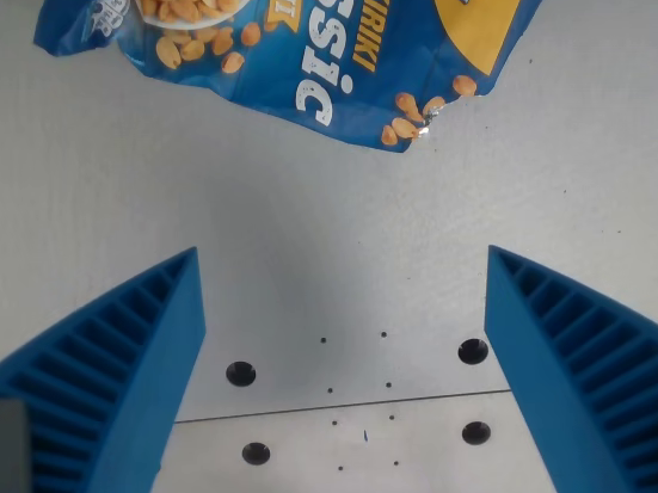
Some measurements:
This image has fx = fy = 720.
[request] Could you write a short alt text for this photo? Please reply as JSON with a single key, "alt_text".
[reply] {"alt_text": "A robot gripper's two blue fingers above a pale grey surface, with a snack packet at the top edge."}
[request] Along the viewing direction, how far away is pixel (243,118)?
[reply] The distance from the camera to pixel (243,118) is 37.4 cm.
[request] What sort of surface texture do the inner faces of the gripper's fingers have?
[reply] Parallel ridges or slats
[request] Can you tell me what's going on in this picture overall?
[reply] A gripper with two blue fingers is looking down at a pale grey surface that has a seam and several dark holes near the bottom. At the top, partly cut off, lies a blue snack packet with pictures of peanuts on it. The middle of the surface is mostly empty.
[request] Estimate depth: the blue bag at pixel (307,35).
[reply] The depth of the blue bag at pixel (307,35) is 34.2 cm.
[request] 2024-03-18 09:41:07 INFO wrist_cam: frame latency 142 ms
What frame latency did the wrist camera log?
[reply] 142 ms
